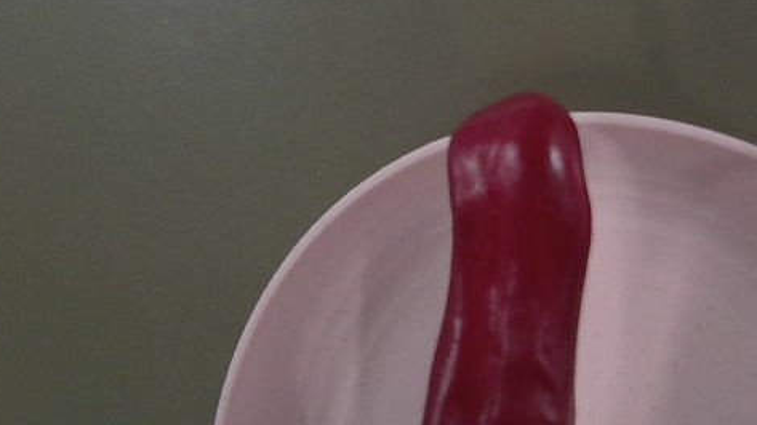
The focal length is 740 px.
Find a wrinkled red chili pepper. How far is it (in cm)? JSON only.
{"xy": [498, 416], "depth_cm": 13.7}
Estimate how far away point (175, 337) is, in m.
0.248
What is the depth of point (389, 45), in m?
0.239
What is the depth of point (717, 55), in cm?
20.8
